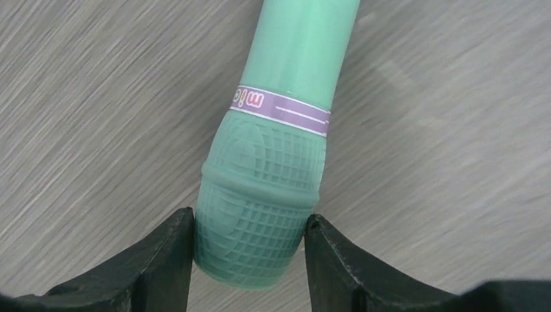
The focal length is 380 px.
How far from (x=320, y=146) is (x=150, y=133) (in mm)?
89

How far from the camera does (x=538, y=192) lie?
6.20 inches

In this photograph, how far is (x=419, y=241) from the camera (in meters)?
0.167

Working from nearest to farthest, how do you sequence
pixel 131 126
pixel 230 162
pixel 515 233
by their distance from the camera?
pixel 230 162 < pixel 515 233 < pixel 131 126

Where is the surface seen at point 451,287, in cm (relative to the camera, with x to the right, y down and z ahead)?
(7.8, 5.8, 16.7)

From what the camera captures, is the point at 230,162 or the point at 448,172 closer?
the point at 230,162

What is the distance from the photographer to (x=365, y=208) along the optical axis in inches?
6.64

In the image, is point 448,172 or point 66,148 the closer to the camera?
point 448,172

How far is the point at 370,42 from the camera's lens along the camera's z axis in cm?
16.1

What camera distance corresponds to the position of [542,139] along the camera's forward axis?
155 mm

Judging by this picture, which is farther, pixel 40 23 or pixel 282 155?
pixel 40 23

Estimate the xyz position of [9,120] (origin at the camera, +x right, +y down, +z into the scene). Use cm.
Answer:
(-14.0, -1.9, 19.1)

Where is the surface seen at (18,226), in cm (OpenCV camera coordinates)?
(-14.2, 3.8, 19.8)

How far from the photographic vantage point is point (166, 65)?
175 millimetres

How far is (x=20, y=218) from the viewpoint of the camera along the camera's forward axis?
7.75 inches

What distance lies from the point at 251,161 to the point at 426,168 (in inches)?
3.20

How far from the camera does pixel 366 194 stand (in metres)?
0.168

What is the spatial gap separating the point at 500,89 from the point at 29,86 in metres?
0.218

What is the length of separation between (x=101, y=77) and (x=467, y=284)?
0.195m

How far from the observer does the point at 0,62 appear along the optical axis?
188 mm

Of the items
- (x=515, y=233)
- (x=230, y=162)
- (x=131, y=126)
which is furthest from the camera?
(x=131, y=126)

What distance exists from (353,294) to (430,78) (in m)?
0.114

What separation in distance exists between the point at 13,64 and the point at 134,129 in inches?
2.90
